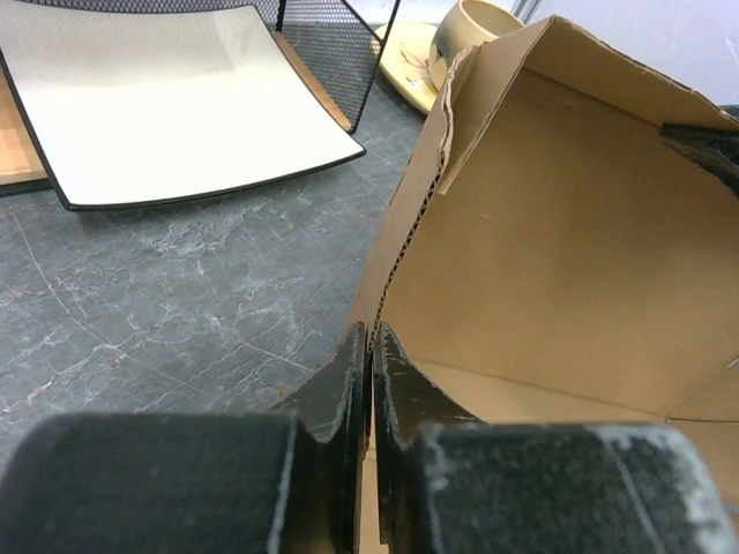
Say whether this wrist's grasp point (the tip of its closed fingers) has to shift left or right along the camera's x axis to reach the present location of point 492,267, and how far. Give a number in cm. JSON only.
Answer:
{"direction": "right", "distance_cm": 6.0}

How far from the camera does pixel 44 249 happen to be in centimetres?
27.4

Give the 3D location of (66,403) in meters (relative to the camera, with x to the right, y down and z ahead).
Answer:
(-0.160, 0.065, 0.231)

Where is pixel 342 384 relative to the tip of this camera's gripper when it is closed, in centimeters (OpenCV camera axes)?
(-0.5, 0.4, -5.4)

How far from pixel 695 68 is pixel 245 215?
25.63 inches

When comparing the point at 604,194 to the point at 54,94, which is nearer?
the point at 604,194

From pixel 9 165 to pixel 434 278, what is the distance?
27.7 cm

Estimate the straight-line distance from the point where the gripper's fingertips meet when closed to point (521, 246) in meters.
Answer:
0.110

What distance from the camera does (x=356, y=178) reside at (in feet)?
1.325

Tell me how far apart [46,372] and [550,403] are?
0.923 ft

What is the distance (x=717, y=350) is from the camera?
0.861 ft

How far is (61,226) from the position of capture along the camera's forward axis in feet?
0.939

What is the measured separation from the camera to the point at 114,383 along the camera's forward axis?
0.802 ft

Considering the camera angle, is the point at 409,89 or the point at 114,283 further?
the point at 409,89

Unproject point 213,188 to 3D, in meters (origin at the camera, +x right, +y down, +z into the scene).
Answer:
(-0.110, -0.061, 0.304)

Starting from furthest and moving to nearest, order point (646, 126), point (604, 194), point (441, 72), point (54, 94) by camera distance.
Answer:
point (441, 72) → point (54, 94) → point (604, 194) → point (646, 126)

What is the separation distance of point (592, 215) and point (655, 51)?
0.603 metres

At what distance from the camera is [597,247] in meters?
0.226

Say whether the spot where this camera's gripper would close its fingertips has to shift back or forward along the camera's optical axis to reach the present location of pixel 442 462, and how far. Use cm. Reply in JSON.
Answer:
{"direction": "back", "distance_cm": 11.5}

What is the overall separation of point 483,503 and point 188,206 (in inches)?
13.27

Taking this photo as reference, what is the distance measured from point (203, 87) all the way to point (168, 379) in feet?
0.792

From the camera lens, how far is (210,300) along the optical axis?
0.954ft

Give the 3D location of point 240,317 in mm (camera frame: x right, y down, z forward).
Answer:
(-87, 25, 291)

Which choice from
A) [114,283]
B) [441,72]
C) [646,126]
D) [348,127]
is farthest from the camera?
[441,72]

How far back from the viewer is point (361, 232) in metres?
0.368

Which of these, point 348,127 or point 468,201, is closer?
point 468,201

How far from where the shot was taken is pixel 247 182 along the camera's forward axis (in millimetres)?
318
